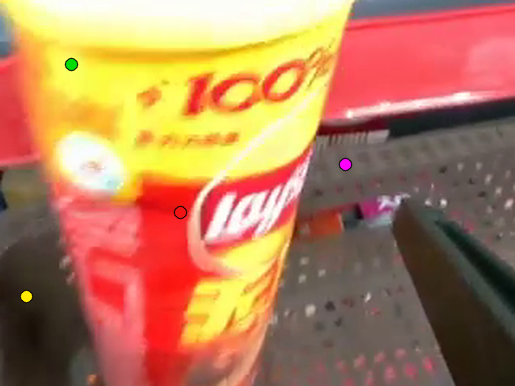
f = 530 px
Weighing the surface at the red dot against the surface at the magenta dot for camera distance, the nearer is the surface at the red dot.
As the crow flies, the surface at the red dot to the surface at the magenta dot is 19.0 centimetres.
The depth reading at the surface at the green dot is 8.7 centimetres.
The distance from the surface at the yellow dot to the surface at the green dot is 16.3 centimetres.
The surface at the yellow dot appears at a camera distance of 21.7 centimetres.
